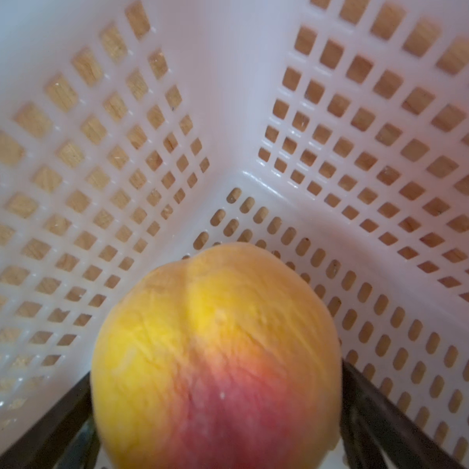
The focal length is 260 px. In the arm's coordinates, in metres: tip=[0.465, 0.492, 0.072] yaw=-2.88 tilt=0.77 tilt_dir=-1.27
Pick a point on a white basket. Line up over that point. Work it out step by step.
White basket: at (387, 144)
Going straight down, the gripper lands at: (224, 378)
Gap right in the picture ≈ 0.062 m
Gap up in the picture ≈ 0.078 m
Picture right, in the arm's axes = (cos(yaw), sin(yaw)) = (cos(-2.88), sin(-2.88)) = (-0.966, -0.259)
Picture up, in the arm's axes = (-sin(yaw), cos(yaw)) = (0.259, -0.966)
Move = gap right * picture right + gap up * picture up = 0.062 * (-0.966, -0.259) + 0.078 * (0.259, -0.966) = (-0.040, -0.091) m
Target = tip + move = (0.465, 0.492) + (-0.040, -0.091) = (0.425, 0.401) m
Distance to move = sqrt((-0.040)^2 + (-0.091)^2) = 0.099 m
Lined up already (within 0.02 m)? 0.099 >= 0.02, so no
